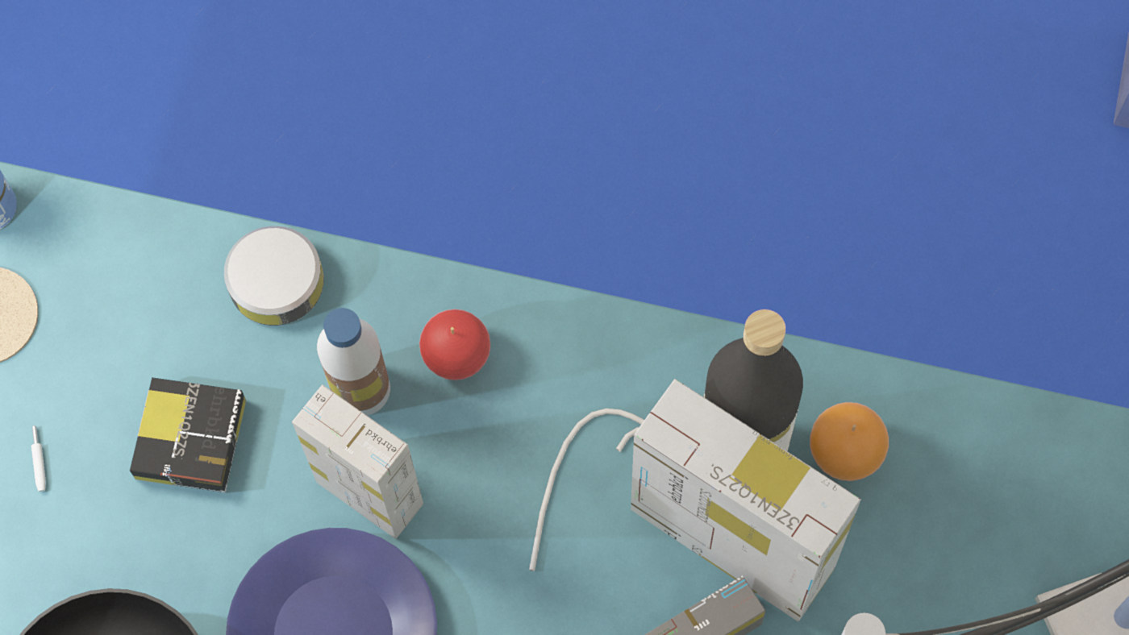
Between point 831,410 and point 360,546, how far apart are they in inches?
16.35

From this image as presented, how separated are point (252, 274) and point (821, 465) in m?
0.522

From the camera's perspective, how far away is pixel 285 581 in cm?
184.5

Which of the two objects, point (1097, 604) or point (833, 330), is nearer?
point (1097, 604)

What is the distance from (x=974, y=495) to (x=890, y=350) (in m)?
0.899

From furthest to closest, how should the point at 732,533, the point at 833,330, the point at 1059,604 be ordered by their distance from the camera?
the point at 833,330 → the point at 732,533 → the point at 1059,604

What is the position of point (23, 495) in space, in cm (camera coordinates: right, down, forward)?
(-46.6, 15.4, 188.5)

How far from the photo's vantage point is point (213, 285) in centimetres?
195.5

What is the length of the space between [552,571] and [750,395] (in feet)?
0.920

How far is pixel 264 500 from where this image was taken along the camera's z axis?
188.1 centimetres

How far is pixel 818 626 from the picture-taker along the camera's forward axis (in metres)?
1.833

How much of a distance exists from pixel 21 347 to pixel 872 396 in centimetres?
75.0

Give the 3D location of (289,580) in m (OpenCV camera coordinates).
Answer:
(-0.232, 0.222, 1.846)

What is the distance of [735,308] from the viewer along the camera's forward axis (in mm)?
2787

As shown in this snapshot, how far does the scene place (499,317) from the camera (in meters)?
1.939

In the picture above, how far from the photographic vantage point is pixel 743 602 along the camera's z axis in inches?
70.52

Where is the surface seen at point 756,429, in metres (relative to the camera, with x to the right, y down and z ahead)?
(0.150, 0.087, 1.706)

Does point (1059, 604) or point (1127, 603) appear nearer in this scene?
point (1059, 604)

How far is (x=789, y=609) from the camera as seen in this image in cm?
181.9

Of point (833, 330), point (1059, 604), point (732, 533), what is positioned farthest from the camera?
point (833, 330)

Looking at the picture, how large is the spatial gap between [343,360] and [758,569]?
379 millimetres

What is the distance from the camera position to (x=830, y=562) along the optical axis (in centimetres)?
176.2
